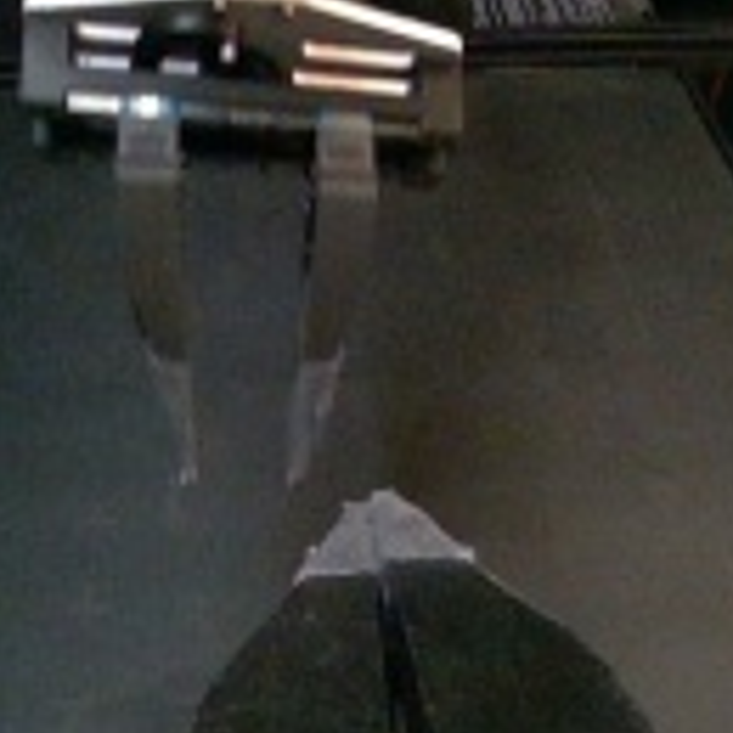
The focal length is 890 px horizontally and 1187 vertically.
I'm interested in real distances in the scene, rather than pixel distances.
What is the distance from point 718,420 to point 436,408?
0.532 feet

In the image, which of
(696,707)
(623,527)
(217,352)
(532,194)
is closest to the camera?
(696,707)

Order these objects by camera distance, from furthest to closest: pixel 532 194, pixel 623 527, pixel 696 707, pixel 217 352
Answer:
pixel 532 194 > pixel 217 352 > pixel 623 527 > pixel 696 707

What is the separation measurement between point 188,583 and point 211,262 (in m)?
0.205

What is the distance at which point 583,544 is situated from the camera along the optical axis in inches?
17.79

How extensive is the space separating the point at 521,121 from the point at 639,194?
0.108 meters

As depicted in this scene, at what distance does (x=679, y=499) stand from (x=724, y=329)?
0.409 ft

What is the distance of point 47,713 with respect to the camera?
0.385 metres

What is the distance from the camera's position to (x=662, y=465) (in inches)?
19.16

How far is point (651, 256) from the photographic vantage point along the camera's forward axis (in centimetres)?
60.2

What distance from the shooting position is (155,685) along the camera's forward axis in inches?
15.60

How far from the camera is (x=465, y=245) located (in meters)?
0.603

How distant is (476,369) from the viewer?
0.530m

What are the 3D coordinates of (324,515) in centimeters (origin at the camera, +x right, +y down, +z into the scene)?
(-2.2, 5.8, 45.8)

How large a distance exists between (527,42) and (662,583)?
43.1cm

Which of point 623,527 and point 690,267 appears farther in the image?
point 690,267

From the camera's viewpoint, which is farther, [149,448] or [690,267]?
[690,267]

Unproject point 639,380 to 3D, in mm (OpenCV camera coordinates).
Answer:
(163, 7, 528)

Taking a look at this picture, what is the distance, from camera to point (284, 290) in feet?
1.866

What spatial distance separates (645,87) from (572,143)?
4.06 inches

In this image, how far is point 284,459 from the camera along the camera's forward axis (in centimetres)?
48.1

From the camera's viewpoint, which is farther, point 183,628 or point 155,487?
point 155,487

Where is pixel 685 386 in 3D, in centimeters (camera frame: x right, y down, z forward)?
(18.9, 0.9, 52.6)
